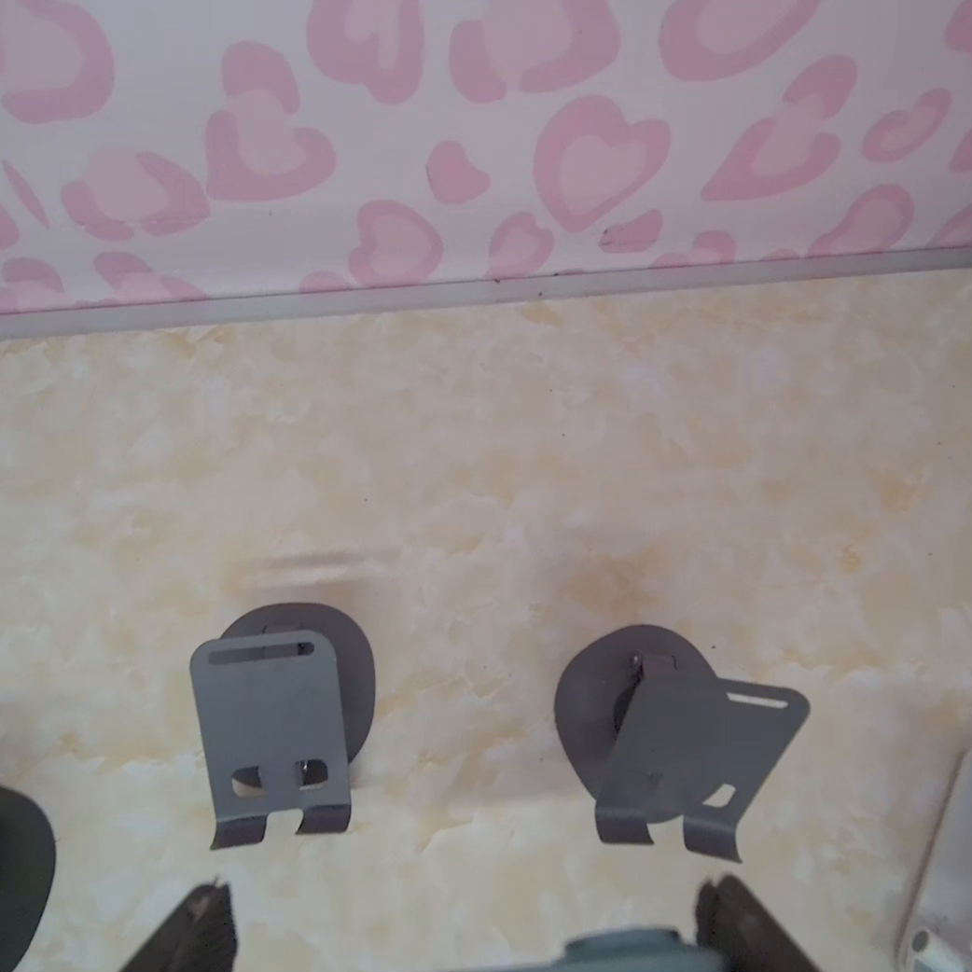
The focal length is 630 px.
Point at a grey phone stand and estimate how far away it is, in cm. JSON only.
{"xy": [683, 747], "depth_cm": 22.1}
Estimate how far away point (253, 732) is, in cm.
26.4
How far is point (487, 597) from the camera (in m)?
0.320
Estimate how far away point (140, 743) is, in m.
0.295
